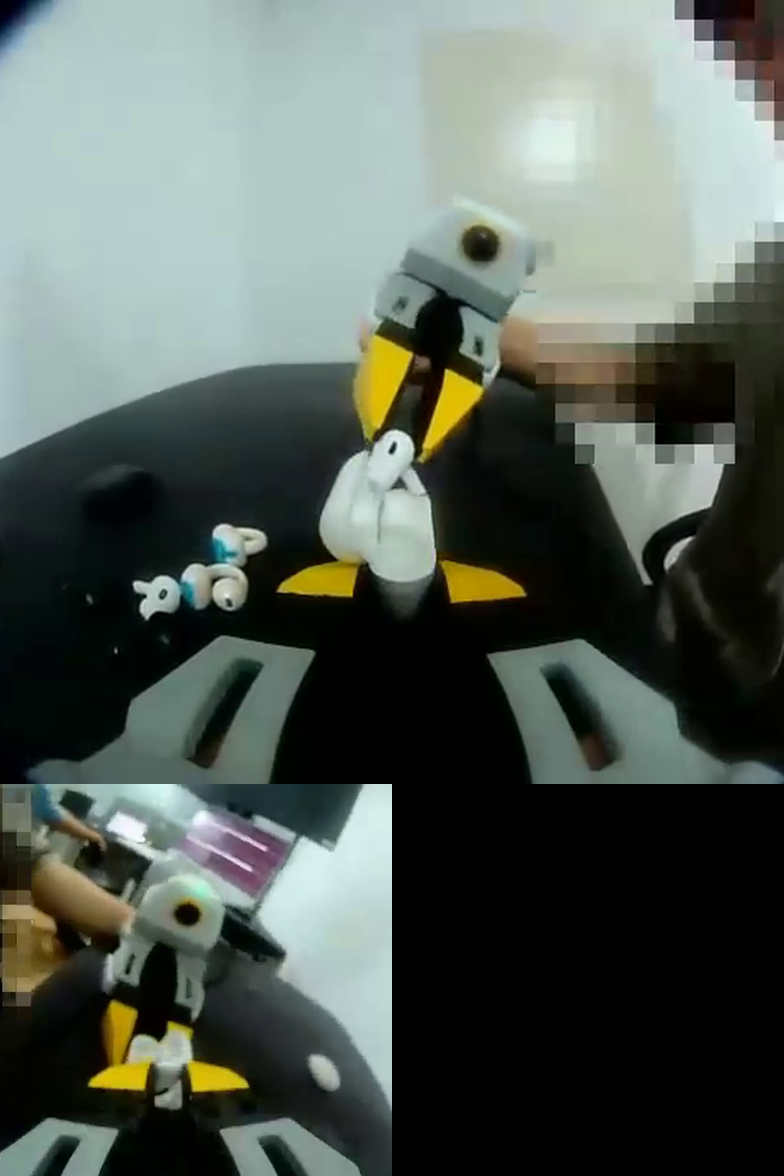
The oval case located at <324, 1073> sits 307 mm from the camera.
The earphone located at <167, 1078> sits 118 mm from the camera.
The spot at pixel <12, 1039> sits 130 mm from the camera.
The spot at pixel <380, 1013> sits 607 mm from the camera.
